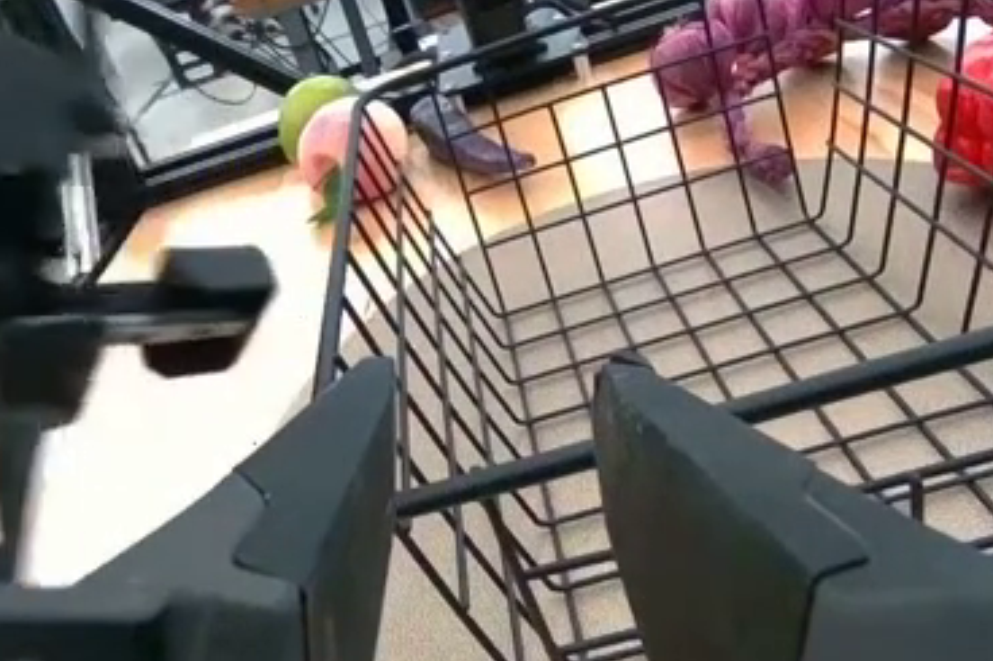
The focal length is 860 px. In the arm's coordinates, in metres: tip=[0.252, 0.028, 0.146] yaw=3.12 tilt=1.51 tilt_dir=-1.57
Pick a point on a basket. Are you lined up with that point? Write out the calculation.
Basket: pixel (948, 406)
Going straight down, the gripper lands: below the image
Gap right in the image ≈ 0.123 m
Gap up in the image ≈ 0.152 m
Image right, in the arm's axes = (cos(yaw), sin(yaw)) = (cos(3.12), sin(3.12)) = (-1.000, 0.022)
Image up, in the arm's axes = (-sin(yaw), cos(yaw)) = (-0.022, -1.000)
Move = gap right · image right + gap up · image up = 0.123 · (-1.000, 0.022) + 0.152 · (-0.022, -1.000) = (-0.126, -0.149) m
Goal = tip + move = (0.252, 0.028) + (-0.126, -0.149) = (0.126, -0.121) m
Length of the move = √((-0.126)² + (-0.149)²) = 0.195 m
Lined up (within 0.02 m)? 0.195 ≥ 0.02, so no
